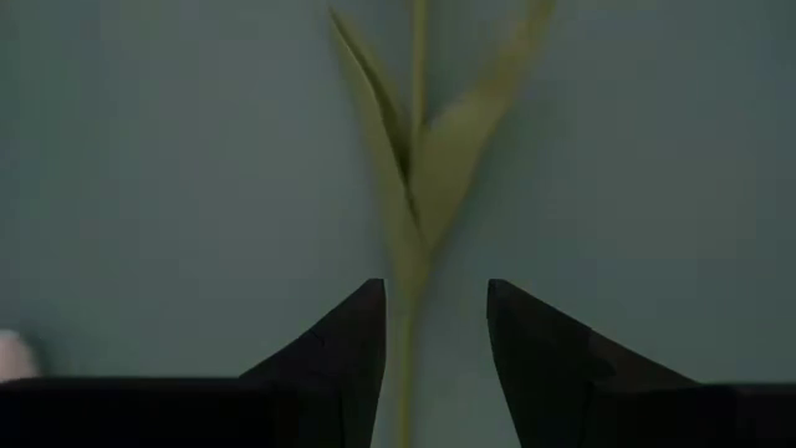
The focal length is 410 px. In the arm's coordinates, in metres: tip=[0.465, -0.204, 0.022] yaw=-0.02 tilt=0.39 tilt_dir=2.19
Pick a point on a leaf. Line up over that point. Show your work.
Leaf: pixel (460, 131)
Spot straight below the gripper: (451, 279)
Offset right in the picture ≈ 0.003 m
Offset up in the picture ≈ 0.048 m
Picture right, in the arm's axes = (cos(yaw), sin(yaw)) = (cos(-0.02), sin(-0.02)) = (1.000, -0.020)
Picture up, in the arm's axes = (-sin(yaw), cos(yaw)) = (0.020, 1.000)
Move = offset right × picture right + offset up × picture up = 0.003 × (1.000, -0.020) + 0.048 × (0.020, 1.000) = (0.004, 0.048) m
New position = tip + move = (0.465, -0.204) + (0.004, 0.048) = (0.469, -0.156) m
Length of the move = √(0.004² + 0.048²) = 0.048 m
Lined up before moving (within 0.02 m)? 0.048 ≥ 0.02, so no
